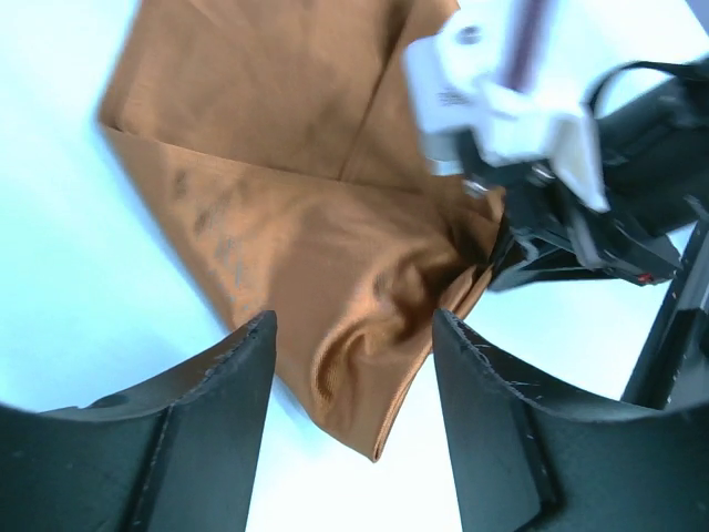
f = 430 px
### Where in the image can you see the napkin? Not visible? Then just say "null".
334,277

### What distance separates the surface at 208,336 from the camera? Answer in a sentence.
The surface at 208,336 lies at roughly 8.1 inches from the camera.

